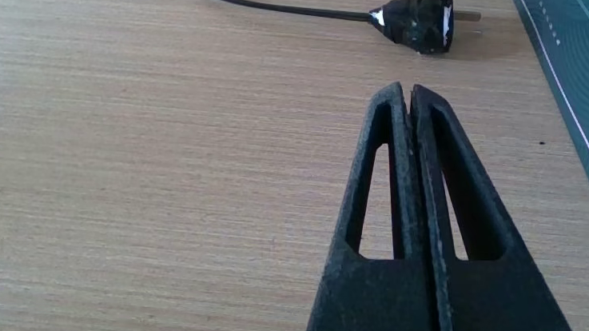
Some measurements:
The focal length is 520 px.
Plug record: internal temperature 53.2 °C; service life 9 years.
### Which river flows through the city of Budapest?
The Danube flows through Budapest.

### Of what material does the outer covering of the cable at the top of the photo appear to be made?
Black plastic or rubber

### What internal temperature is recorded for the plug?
The recorded internal temperature of the plug is 53.2 °C.

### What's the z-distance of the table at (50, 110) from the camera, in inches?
10.6 inches

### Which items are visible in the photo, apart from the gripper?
A black plug with a cable, and part of a dark teal mat-like item

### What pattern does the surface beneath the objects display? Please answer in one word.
Woodgrain

